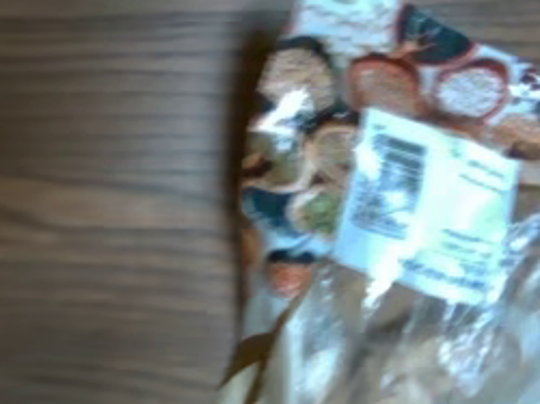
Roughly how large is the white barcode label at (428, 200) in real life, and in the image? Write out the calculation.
Physical size ≈ 3.8 cm
Edges: (408, 283), (446, 132)
Apparent size = √((446 - 408)² + (283 - 132)²) = 156 px
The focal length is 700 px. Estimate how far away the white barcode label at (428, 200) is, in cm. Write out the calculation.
Distance = focal length × physical size / apparent size = 700 × 3.8 / 156 = 17.1 cm
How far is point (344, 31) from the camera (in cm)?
15.7
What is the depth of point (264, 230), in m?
0.175
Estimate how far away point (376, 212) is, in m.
0.169
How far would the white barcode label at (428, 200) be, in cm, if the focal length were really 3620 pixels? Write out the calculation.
Distance = focal length × physical size / apparent size = 3620 × 3.8 / 156 = 88.2 cm
